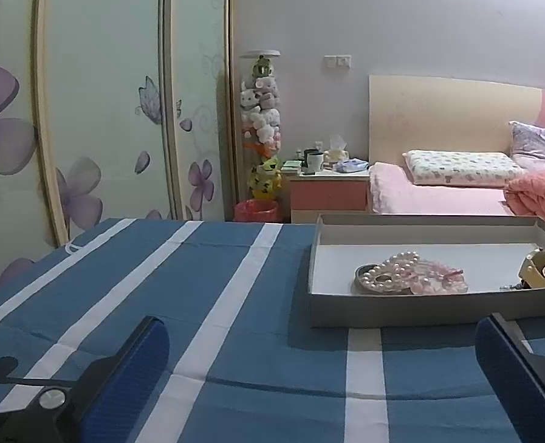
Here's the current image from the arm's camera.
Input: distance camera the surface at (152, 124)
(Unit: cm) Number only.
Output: 147.2
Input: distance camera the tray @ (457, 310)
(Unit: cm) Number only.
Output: 28.6
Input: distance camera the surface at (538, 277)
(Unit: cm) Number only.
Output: 29.8
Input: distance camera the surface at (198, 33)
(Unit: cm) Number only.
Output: 177.5
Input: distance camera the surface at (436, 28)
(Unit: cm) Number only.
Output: 194.1
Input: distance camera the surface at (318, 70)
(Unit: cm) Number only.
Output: 218.4
